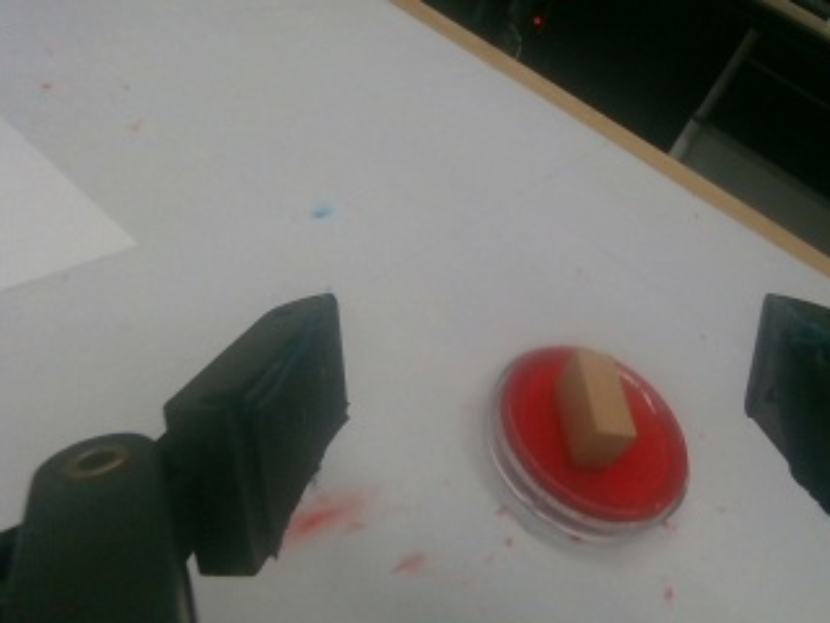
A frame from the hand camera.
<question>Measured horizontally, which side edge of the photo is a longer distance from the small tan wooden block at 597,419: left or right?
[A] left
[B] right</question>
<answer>[A] left</answer>
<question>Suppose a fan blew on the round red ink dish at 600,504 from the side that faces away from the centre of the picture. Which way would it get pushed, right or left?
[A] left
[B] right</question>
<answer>[A] left</answer>
